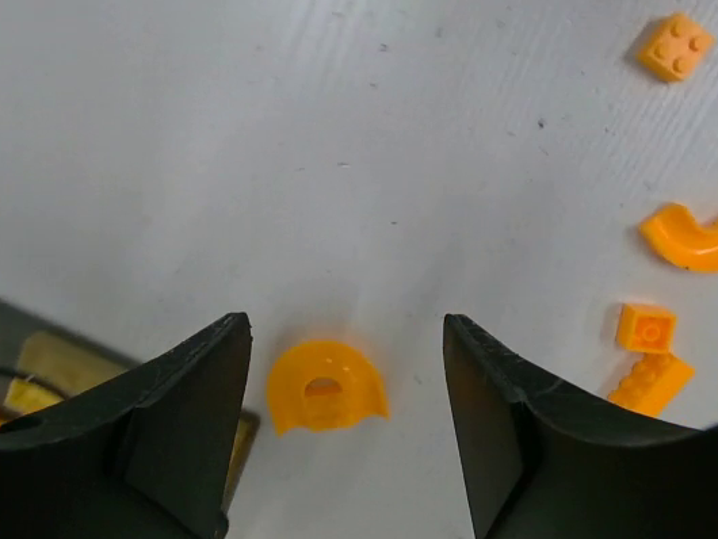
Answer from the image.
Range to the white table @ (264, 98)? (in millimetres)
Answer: 193 millimetres
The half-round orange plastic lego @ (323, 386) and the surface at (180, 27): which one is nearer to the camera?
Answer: the surface at (180, 27)
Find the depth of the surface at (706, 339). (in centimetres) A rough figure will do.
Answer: 21 centimetres
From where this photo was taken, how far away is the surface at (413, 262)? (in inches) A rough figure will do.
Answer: 8 inches
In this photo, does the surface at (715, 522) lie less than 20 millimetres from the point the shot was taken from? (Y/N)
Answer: N
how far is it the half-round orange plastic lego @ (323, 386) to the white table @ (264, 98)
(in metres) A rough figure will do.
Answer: 0.12 metres
